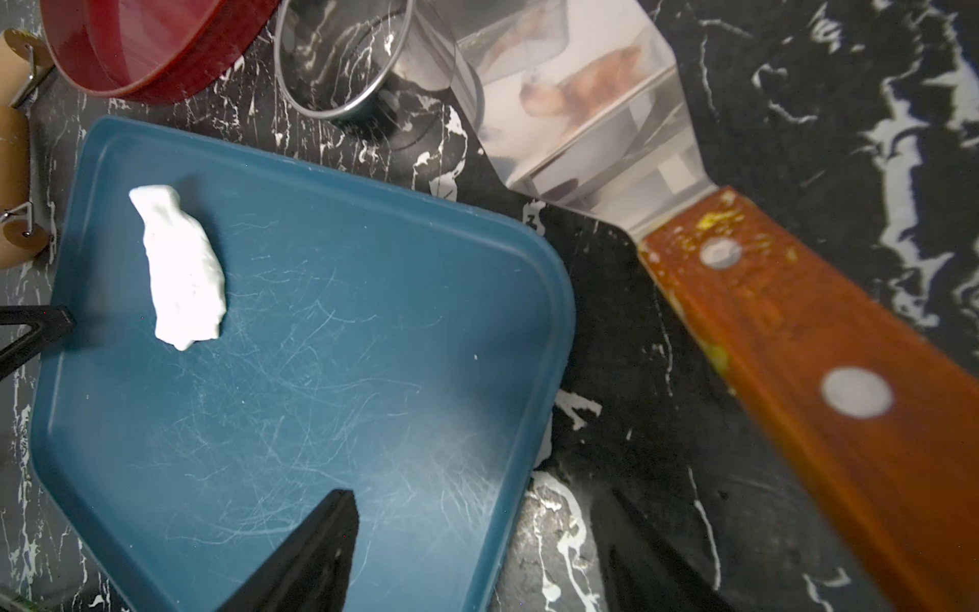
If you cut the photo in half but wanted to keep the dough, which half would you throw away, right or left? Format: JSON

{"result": "right"}

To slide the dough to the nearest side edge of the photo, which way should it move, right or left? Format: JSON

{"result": "left"}

